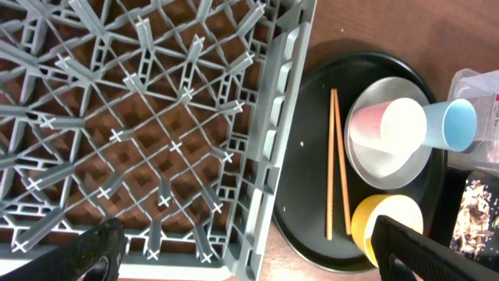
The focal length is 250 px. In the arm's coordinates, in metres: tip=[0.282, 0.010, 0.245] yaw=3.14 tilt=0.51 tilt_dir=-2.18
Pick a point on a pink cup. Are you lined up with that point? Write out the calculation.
Pink cup: pixel (386, 126)
Going straight down, the gripper lands at: (190, 159)
Error right in the picture ≈ 0.265 m
Error up in the picture ≈ 0.047 m
Picture right, in the arm's axes = (cos(yaw), sin(yaw)) = (cos(3.14), sin(3.14)) = (-1.000, 0.002)
Picture up, in the arm's axes = (-sin(yaw), cos(yaw)) = (-0.002, -1.000)
Move = error right * picture right + error up * picture up = 0.265 * (-1.000, 0.002) + 0.047 * (-0.002, -1.000) = (-0.265, -0.046) m
Goal = tip + move = (0.282, 0.010) + (-0.265, -0.046) = (0.017, -0.036) m
Length of the move = sqrt((-0.265)^2 + (-0.046)^2) = 0.269 m
Lined up (within 0.02 m)? 0.269 >= 0.02, so no
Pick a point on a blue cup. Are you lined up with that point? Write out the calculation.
Blue cup: pixel (456, 126)
Going straight down, the gripper lands at: (190, 159)
Error right in the picture ≈ 0.387 m
Error up in the picture ≈ 0.049 m
Picture right, in the arm's axes = (cos(yaw), sin(yaw)) = (cos(3.14), sin(3.14)) = (-1.000, 0.002)
Picture up, in the arm's axes = (-sin(yaw), cos(yaw)) = (-0.002, -1.000)
Move = error right * picture right + error up * picture up = 0.387 * (-1.000, 0.002) + 0.049 * (-0.002, -1.000) = (-0.387, -0.048) m
Goal = tip + move = (0.282, 0.010) + (-0.387, -0.048) = (-0.105, -0.038) m
Length of the move = sqrt((-0.387)^2 + (-0.048)^2) = 0.390 m
Lined up (within 0.02 m)? 0.390 >= 0.02, so no
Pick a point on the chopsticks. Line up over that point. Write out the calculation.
Chopsticks: pixel (330, 165)
Going straight down, the gripper lands at: (190, 159)
Error right in the picture ≈ 0.216 m
Error up in the picture ≈ -0.015 m
Picture right, in the arm's axes = (cos(yaw), sin(yaw)) = (cos(3.14), sin(3.14)) = (-1.000, 0.002)
Picture up, in the arm's axes = (-sin(yaw), cos(yaw)) = (-0.002, -1.000)
Move = error right * picture right + error up * picture up = 0.216 * (-1.000, 0.002) + (-0.015) * (-0.002, -1.000) = (-0.216, 0.015) m
Goal = tip + move = (0.282, 0.010) + (-0.216, 0.015) = (0.066, 0.025) m
Length of the move = sqrt((-0.216)^2 + 0.015^2) = 0.217 m
Lined up to begin with (within 0.02 m)? 0.217 >= 0.02, so no
